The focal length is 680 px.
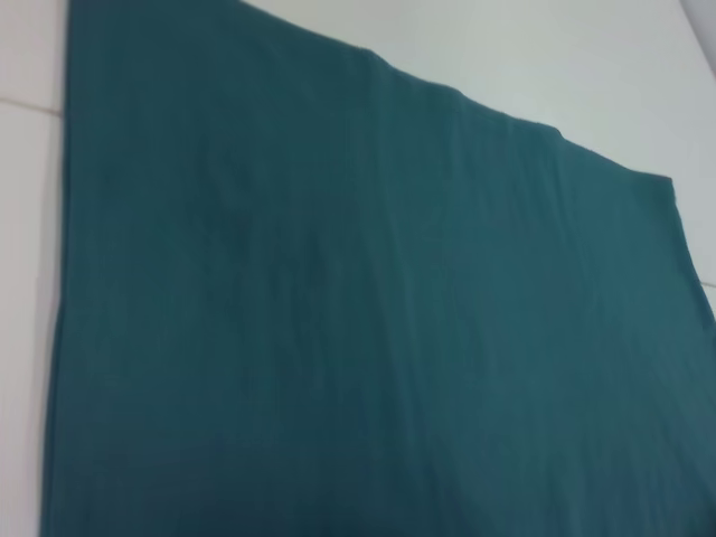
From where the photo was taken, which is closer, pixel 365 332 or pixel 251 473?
pixel 251 473

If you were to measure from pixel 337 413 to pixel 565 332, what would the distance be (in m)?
0.20

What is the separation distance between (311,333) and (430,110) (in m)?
0.20

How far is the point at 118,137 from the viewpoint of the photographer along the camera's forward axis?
306mm

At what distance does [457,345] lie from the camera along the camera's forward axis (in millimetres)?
377

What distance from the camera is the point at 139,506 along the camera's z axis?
24.3 centimetres

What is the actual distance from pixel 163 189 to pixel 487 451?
20.7 centimetres

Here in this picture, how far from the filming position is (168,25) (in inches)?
13.91

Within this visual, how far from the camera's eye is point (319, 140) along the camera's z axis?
383mm

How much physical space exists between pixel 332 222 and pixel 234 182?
58 millimetres

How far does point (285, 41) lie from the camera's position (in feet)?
1.32

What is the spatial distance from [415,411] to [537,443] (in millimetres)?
86

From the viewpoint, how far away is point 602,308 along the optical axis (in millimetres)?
473

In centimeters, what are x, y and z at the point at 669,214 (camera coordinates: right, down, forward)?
(27.5, -5.1, 59.3)

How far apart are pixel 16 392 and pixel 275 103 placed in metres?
0.21

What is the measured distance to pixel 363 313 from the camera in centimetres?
34.6

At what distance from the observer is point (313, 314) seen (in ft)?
1.07

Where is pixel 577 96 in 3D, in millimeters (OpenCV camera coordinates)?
(201, -156, 607)

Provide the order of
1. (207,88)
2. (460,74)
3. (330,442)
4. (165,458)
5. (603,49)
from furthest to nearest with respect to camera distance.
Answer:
(603,49)
(460,74)
(207,88)
(330,442)
(165,458)

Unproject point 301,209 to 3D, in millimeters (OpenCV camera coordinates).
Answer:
(-25, -33, 352)

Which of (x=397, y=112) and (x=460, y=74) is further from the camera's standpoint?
(x=460, y=74)

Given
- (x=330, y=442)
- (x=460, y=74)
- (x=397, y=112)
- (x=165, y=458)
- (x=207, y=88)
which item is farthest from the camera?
(x=460, y=74)

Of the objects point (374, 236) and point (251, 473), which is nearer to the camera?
point (251, 473)
